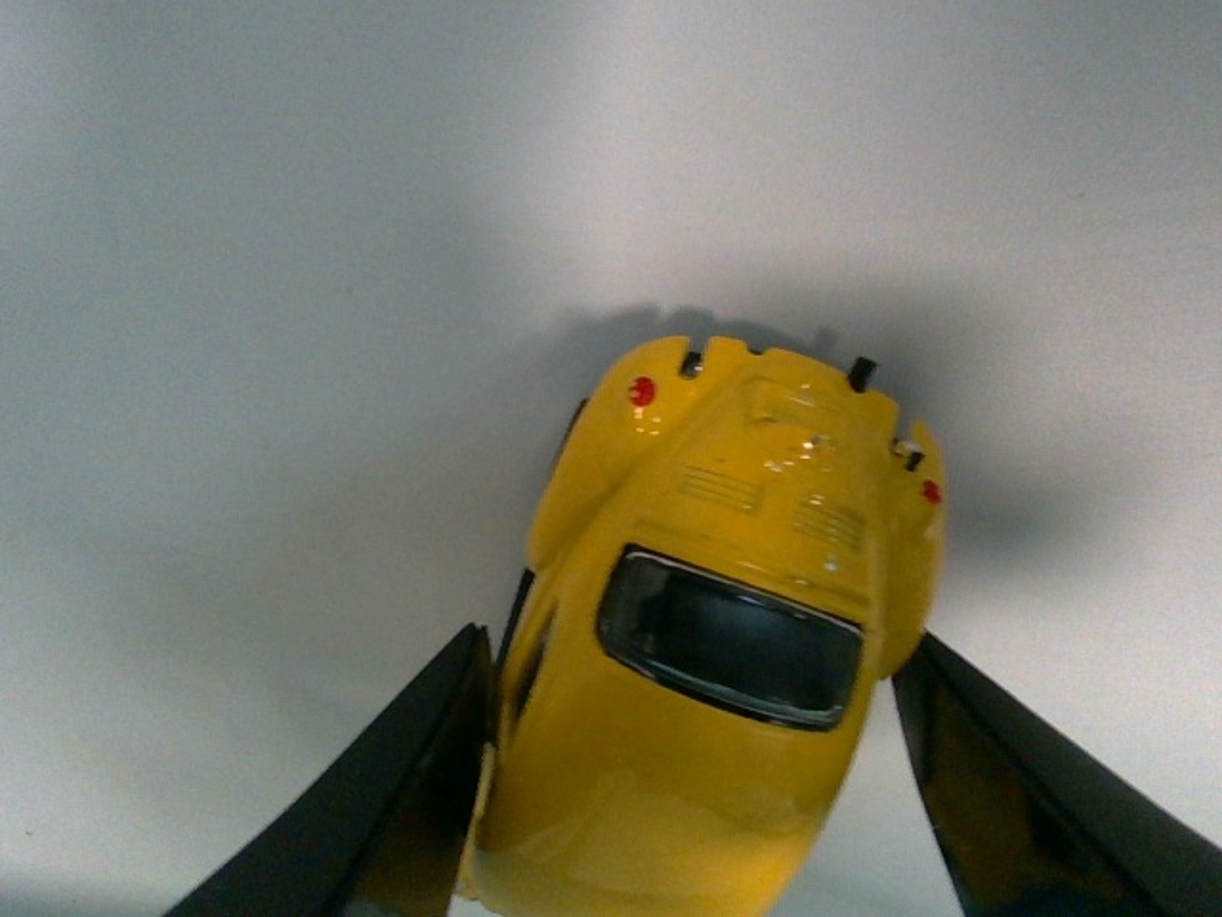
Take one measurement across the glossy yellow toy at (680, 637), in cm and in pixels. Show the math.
Actual span ≈ 3.9 cm
Opposite edges: (522, 607), (882, 677)
Apparent span = sqrt((882 - 522)^2 + (677 - 607)^2) = 367 px
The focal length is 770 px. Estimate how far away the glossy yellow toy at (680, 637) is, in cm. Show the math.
Distance = focal length * actual span / apparent span = 770 * 3.9 / 367 = 8.2 cm
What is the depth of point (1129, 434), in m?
0.10
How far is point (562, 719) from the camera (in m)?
0.08
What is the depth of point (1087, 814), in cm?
6.7
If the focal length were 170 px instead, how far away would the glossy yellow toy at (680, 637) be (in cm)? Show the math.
Distance = focal length * actual span / apparent span = 170 * 3.9 / 367 = 1.8 cm
